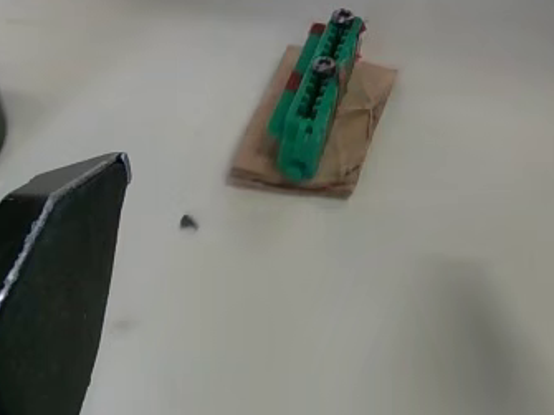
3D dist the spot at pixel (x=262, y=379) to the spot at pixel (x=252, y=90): 8.0 centimeters
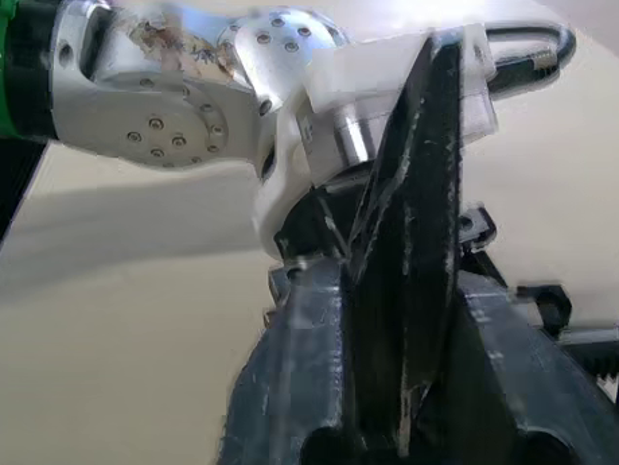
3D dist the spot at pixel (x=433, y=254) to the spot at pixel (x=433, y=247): 0.1 centimeters
